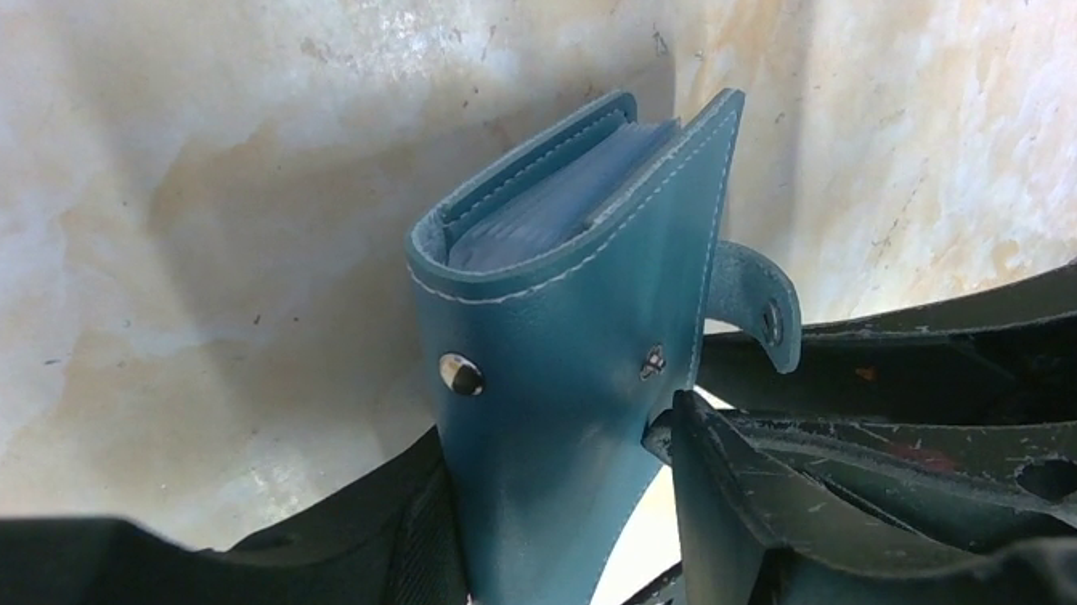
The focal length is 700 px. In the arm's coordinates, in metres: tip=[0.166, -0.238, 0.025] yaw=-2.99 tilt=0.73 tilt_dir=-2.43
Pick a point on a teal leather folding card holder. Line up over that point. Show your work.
Teal leather folding card holder: at (572, 268)
Spot straight below the gripper: (581, 407)
Gap right in the picture ≈ -0.023 m
Gap up in the picture ≈ 0.049 m
Picture right, in the arm's axes = (cos(yaw), sin(yaw)) = (cos(-2.99), sin(-2.99)) = (-0.989, -0.151)
Picture up, in the arm's axes = (-sin(yaw), cos(yaw)) = (0.151, -0.989)
Move = gap right * picture right + gap up * picture up = -0.023 * (-0.989, -0.151) + 0.049 * (0.151, -0.989) = (0.030, -0.045) m
Target = tip + move = (0.166, -0.238) + (0.030, -0.045) = (0.196, -0.283) m
Length of the move = sqrt(0.030^2 + (-0.045)^2) = 0.054 m
Lined up to begin with (within 0.02 m)? 0.054 >= 0.02, so no
